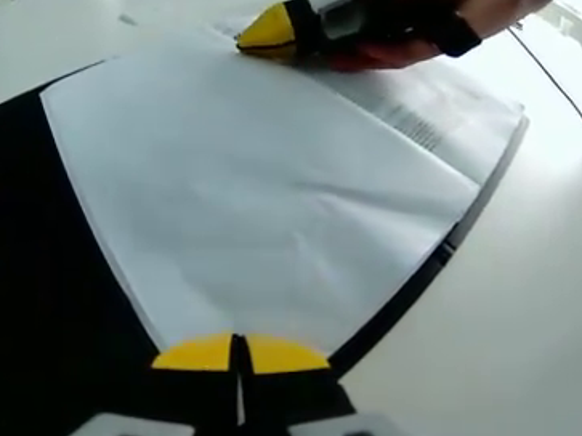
The blank white page near [249, 164] is at a depth of 18.5 cm.
Point [417, 305] is at a depth of 14.7 cm.
The open black folder near [2, 276] is at a depth of 11.9 cm.
Point [489, 353] is at a depth of 13.3 cm.
Point [71, 84] is at a depth of 23.1 cm.
Point [101, 80] is at a depth of 23.5 cm.
For point [509, 133] versus point [165, 249], closer to the camera is point [165, 249].
Point [502, 45] has a depth from the camera of 48.2 cm.
